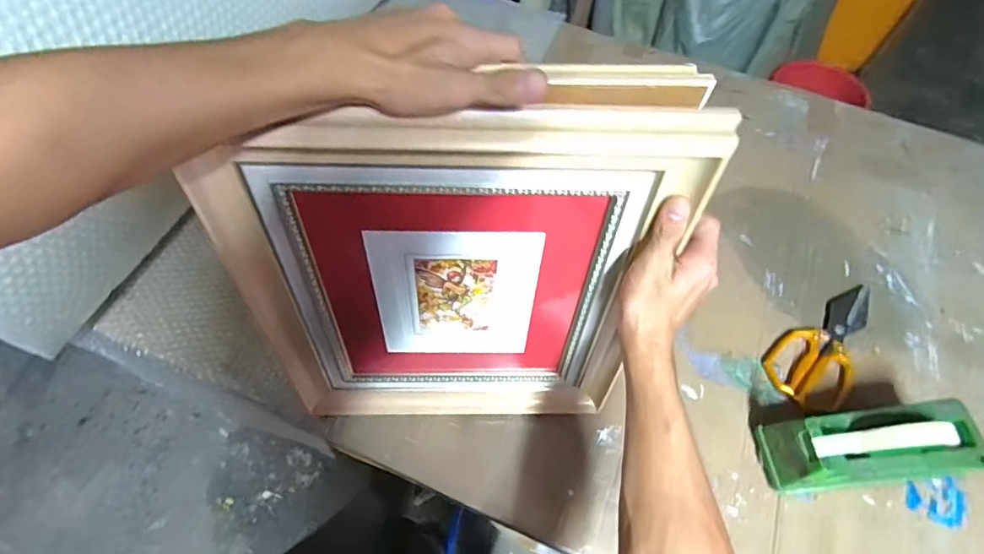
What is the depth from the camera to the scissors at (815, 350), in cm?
68.7
